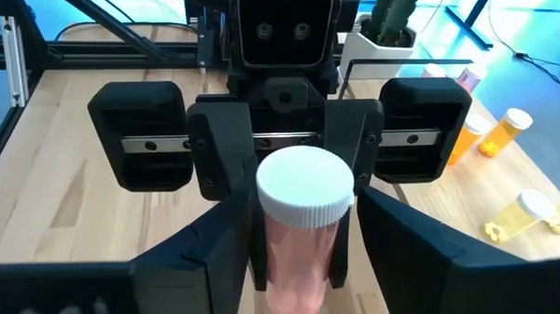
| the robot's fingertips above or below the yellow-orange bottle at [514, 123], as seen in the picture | below |
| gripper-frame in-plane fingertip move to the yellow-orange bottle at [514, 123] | 9.9 inches to the right / 1.5 inches down |
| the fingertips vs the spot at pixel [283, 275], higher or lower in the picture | higher |
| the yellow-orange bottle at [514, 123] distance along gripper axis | 9.1 inches |
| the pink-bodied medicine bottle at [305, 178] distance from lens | 3.4 inches |
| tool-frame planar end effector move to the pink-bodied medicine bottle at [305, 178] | 0.1 inches to the left / 0.6 inches up |
